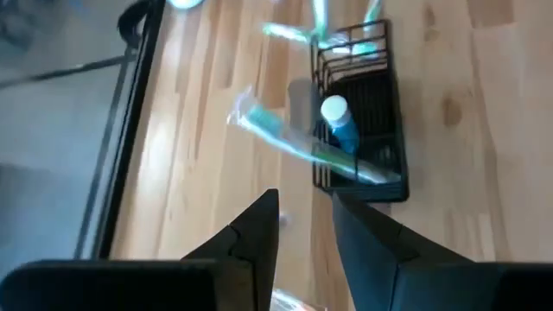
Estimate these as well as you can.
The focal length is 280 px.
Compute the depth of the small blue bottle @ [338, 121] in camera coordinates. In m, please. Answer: 0.247 meters
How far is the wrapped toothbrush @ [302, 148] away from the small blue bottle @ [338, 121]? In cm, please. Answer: 4.6 centimeters
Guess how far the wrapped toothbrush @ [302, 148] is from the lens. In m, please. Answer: 0.225 meters
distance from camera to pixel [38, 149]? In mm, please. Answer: 2088 millimeters
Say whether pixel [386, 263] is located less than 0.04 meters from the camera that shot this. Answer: no
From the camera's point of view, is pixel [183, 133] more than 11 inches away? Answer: yes
